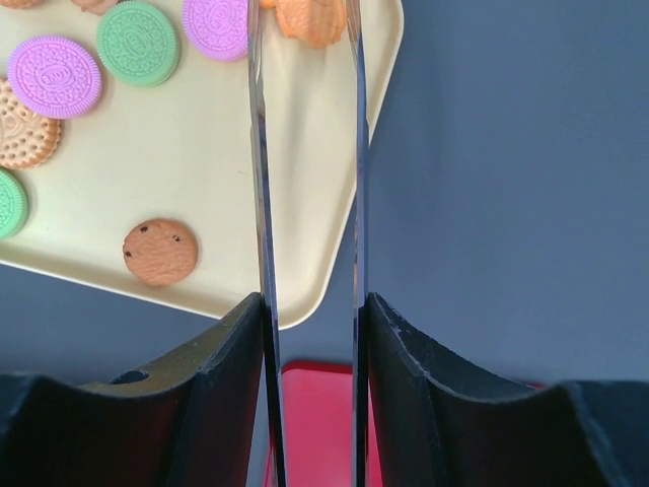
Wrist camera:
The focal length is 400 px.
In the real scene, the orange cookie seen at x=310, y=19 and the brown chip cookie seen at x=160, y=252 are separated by 0.158 m, point to point.
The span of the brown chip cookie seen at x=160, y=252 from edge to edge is 0.045 m.
